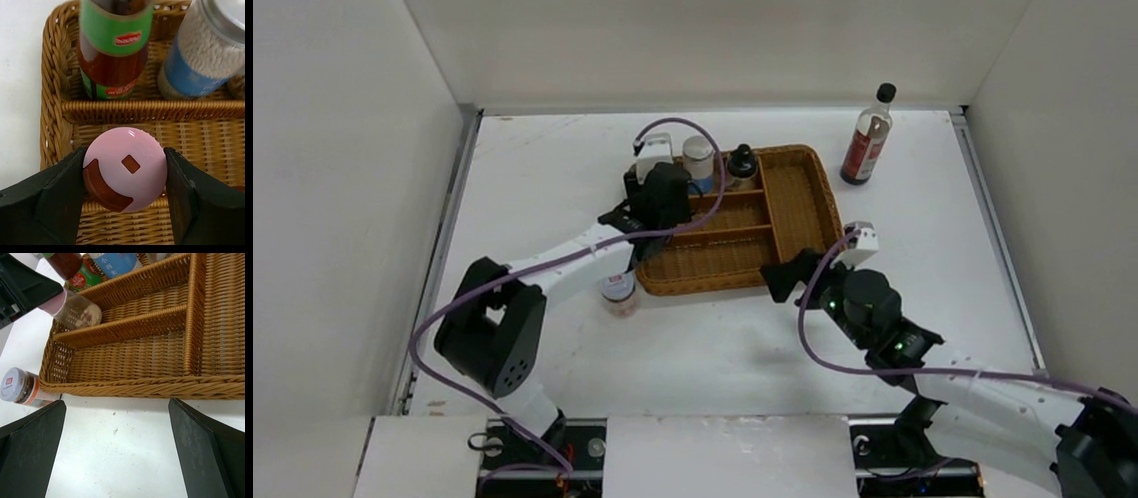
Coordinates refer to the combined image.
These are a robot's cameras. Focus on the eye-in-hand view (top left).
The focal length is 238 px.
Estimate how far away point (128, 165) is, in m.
0.123
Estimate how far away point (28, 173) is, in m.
0.254
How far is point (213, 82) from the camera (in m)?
0.189
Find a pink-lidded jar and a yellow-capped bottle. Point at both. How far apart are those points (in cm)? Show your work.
Pink-lidded jar: at (125, 170), depth ~ 12.3 cm
Yellow-capped bottle: at (116, 38), depth ~ 13.0 cm
Offset in the image plane ~ 7.1 cm
Depth offset = 13.0 - 12.3 = 0.7 cm
Straight-line distance = sqrt(offset in the image plane**2 + depth offset**2) = sqrt(7.1**2 + 0.7**2) = 7.1 cm
